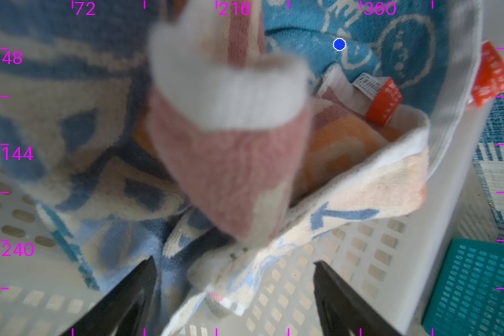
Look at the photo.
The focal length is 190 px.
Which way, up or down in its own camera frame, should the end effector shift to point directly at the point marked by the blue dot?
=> Up in the wrist-cam view.
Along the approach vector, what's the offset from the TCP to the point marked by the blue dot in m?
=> 0.085 meters in the pointing direction.
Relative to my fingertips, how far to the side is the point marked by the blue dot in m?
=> 0.073 meters right, more or less.
